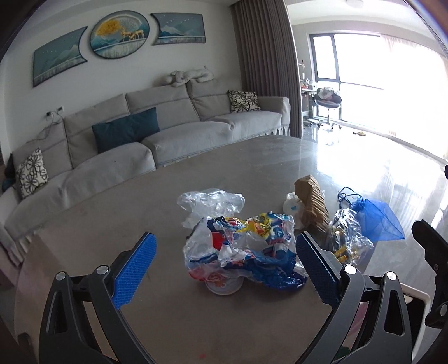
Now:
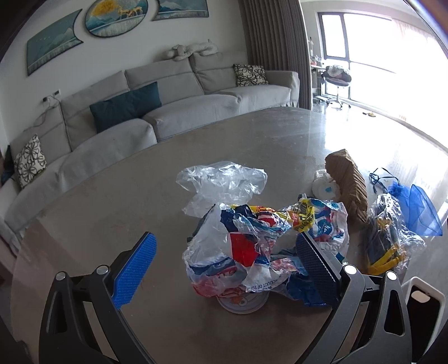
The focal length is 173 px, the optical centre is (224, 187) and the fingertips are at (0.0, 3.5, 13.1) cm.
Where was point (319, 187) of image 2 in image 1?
[287, 206]
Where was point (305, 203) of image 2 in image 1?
[263, 216]
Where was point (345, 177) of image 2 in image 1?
[307, 198]
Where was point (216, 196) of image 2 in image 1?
[206, 214]
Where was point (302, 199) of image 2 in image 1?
[262, 213]
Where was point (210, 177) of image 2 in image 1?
[202, 200]
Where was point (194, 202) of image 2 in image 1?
[190, 218]
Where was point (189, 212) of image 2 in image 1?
[187, 225]
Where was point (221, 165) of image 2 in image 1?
[210, 191]
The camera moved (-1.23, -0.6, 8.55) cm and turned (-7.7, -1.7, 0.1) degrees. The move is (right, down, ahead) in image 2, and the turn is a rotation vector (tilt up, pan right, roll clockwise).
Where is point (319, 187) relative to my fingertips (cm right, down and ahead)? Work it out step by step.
In image 1: (287, 206)
Lens distortion: too large to triangulate
Depth by eye ≈ 24.1 cm
Right of the camera ≈ 14.9 cm
Down from the camera ≈ 0.0 cm
Offset = (right, down, depth) - fingertips = (14.9, 0.0, 24.1) - (0.0, 3.5, 13.1) = (14.9, -3.5, 11.0) cm
Is that point where the fingertips would close? no
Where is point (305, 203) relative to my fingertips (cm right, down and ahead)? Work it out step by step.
In image 1: (263, 216)
Lens distortion: too large to triangulate
Depth by eye ≈ 13.8 cm
Right of the camera ≈ 7.0 cm
Down from the camera ≈ 1.4 cm
Offset = (right, down, depth) - fingertips = (7.0, 1.4, 13.8) - (0.0, 3.5, 13.1) = (7.0, -2.1, 0.7) cm
Is that point where the fingertips would close? no
